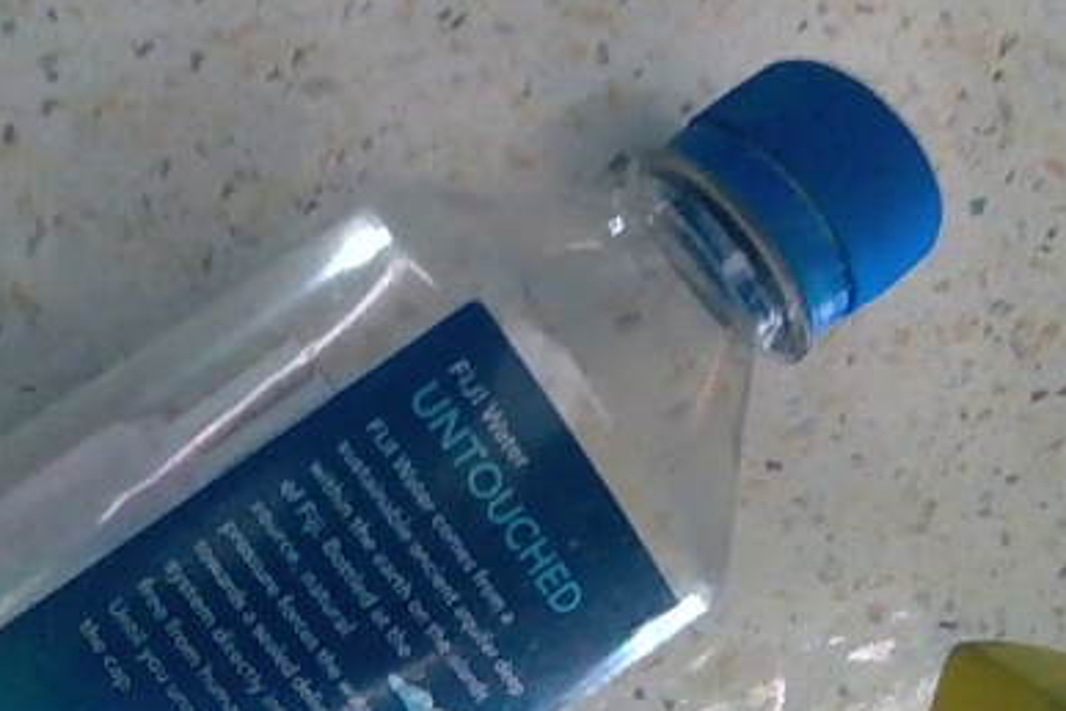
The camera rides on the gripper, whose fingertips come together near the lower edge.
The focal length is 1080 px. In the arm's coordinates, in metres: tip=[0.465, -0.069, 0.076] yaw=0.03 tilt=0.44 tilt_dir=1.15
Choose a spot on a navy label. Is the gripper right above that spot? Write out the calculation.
Navy label: pixel (329, 635)
Spot straight below the gripper: (388, 664)
Offset right in the picture ~ -0.005 m
Offset up in the picture ~ 0.003 m
Picture right, in the arm's axes = (cos(yaw), sin(yaw)) = (cos(0.03), sin(0.03)) = (1.000, 0.030)
Picture up, in the arm's axes = (-sin(yaw), cos(yaw)) = (-0.030, 1.000)
Move = offset right * picture right + offset up * picture up = -0.005 * (1.000, 0.030) + 0.003 * (-0.030, 1.000) = (-0.005, 0.003) m
New position = tip + move = (0.465, -0.069) + (-0.005, 0.003) = (0.460, -0.066) m
Distance to move = sqrt((-0.005)**2 + 0.003**2) = 0.006 m
Lined up (within 0.02 m)? 0.006 < 0.02, so yes
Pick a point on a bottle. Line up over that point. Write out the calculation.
Bottle: pixel (257, 593)
Spot straight below the gripper: (388, 664)
Offset right in the picture ~ -0.012 m
Offset up in the picture ~ 0.007 m
Picture right, in the arm's axes = (cos(yaw), sin(yaw)) = (cos(0.03), sin(0.03)) = (1.000, 0.030)
Picture up, in the arm's axes = (-sin(yaw), cos(yaw)) = (-0.030, 1.000)
Move = offset right * picture right + offset up * picture up = -0.012 * (1.000, 0.030) + 0.007 * (-0.030, 1.000) = (-0.012, 0.007) m
New position = tip + move = (0.465, -0.069) + (-0.012, 0.007) = (0.453, -0.062) m
Distance to move = sqrt((-0.012)**2 + 0.007**2) = 0.014 m
Already lined up (within 0.02 m)? 0.014 < 0.02, so yes
